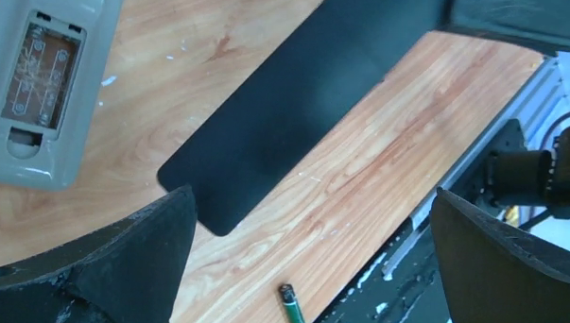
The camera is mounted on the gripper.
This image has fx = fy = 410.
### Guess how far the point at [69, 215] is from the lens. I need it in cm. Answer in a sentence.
The range from the camera to the point at [69, 215] is 21.4 cm.

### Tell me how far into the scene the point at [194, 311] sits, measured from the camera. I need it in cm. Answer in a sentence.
Along the camera's viewing axis, the point at [194, 311] is 25.2 cm out.

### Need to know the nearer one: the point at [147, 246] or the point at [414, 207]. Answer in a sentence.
Comparing the point at [147, 246] with the point at [414, 207], the nearer to the camera is the point at [147, 246].

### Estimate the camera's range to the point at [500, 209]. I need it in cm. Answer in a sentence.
The estimated depth of the point at [500, 209] from the camera is 46.8 cm.

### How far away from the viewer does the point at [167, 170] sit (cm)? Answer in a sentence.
The distance between the lens and the point at [167, 170] is 16.3 cm.

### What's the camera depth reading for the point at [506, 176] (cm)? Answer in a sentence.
The distance from the camera to the point at [506, 176] comes out to 43.0 cm.

